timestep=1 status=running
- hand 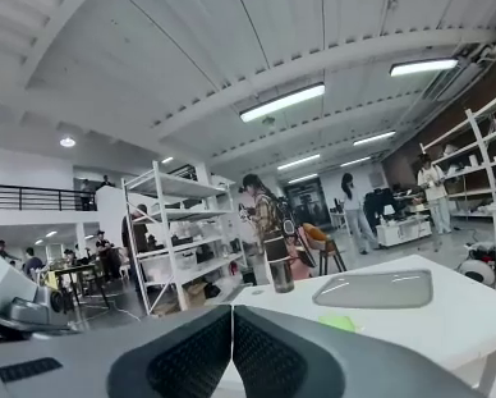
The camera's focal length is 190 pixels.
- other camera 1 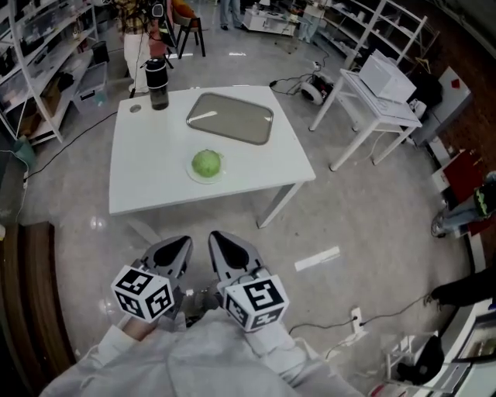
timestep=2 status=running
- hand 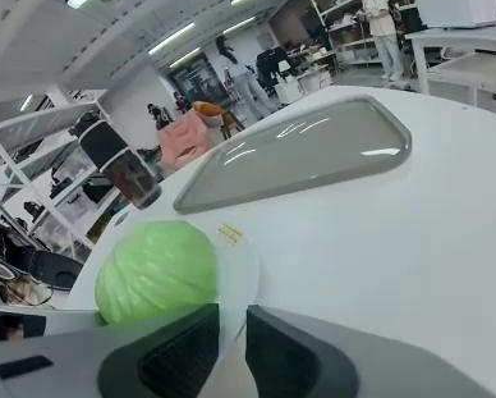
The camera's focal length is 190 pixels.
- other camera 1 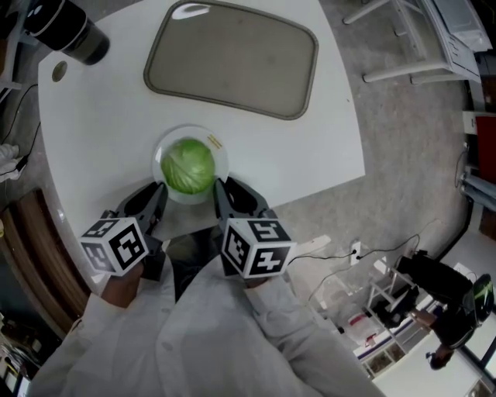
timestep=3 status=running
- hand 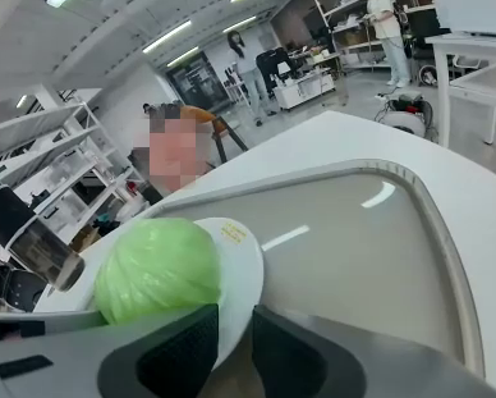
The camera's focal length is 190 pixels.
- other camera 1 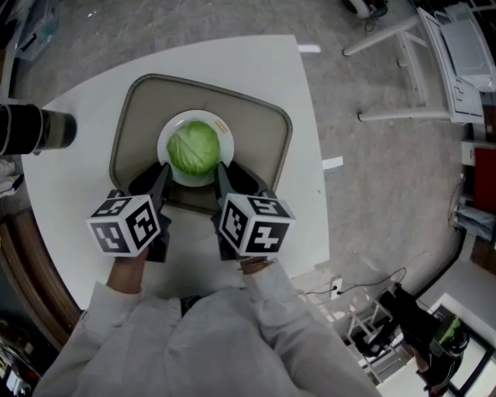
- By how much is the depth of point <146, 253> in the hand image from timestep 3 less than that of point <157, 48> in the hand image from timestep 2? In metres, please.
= 3.45
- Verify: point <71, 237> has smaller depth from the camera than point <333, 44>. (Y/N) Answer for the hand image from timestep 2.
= Y
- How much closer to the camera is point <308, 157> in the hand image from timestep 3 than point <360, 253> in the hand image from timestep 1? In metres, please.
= 3.28
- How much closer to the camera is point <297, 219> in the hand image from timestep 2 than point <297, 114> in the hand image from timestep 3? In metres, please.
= 2.72
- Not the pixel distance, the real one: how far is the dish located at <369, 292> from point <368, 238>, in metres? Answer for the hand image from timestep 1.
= 3.66
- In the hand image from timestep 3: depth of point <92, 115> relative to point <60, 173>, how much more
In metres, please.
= 0.68
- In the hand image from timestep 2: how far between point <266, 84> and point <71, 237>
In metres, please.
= 4.98
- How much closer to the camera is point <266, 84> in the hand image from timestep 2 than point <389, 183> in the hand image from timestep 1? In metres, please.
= 0.88
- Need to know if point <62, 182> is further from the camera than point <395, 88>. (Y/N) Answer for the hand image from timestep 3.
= N
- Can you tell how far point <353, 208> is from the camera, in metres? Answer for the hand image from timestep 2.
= 0.16
